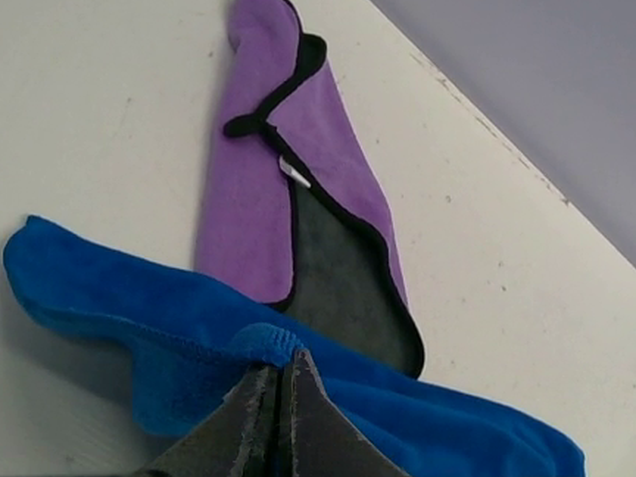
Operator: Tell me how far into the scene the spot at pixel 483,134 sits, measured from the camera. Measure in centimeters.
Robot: 66.7 centimeters or so.
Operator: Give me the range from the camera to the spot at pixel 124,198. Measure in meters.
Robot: That's 0.368 meters.
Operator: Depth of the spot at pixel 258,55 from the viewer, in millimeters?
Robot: Roughly 456 millimeters.
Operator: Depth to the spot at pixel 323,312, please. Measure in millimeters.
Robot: The camera is 429 millimeters from the spot at pixel 323,312.
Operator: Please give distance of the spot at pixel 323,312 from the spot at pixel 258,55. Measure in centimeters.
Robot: Estimated: 20.8 centimeters.
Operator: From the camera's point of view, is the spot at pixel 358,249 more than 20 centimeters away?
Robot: Yes.
